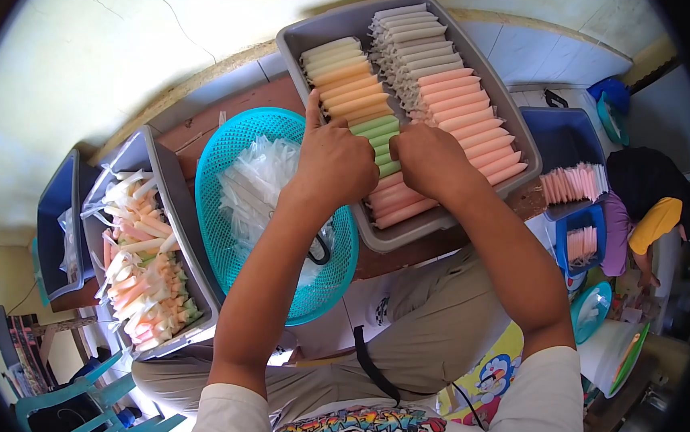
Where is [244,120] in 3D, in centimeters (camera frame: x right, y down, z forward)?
(-15.1, -14.6, 33.4)

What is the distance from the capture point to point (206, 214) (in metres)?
0.345

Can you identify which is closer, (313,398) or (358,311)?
(313,398)

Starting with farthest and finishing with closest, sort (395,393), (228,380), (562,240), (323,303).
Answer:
(562,240) > (395,393) > (323,303) > (228,380)

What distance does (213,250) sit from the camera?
1.113 feet

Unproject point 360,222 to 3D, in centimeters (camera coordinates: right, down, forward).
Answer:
(1.8, 0.8, 29.8)

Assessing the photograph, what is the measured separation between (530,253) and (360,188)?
209 mm

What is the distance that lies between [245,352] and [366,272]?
0.811ft

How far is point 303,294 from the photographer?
1.207ft

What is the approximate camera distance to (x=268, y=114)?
0.336 metres

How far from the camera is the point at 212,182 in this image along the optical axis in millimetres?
358

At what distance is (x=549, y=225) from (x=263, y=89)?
39.25 inches

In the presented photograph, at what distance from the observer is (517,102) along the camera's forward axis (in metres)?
0.717

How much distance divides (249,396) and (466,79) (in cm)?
54.2

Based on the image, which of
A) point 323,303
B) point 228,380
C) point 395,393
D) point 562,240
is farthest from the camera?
point 562,240

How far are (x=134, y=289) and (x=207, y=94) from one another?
0.420m

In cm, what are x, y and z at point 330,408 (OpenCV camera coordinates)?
(-2.2, 33.1, 33.0)

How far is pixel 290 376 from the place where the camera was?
0.421 meters

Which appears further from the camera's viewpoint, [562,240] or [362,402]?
[562,240]

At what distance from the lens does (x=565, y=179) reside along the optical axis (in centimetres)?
61.2

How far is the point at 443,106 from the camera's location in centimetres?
33.2

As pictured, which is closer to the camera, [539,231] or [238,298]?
[238,298]

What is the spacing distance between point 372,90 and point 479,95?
18.3 centimetres
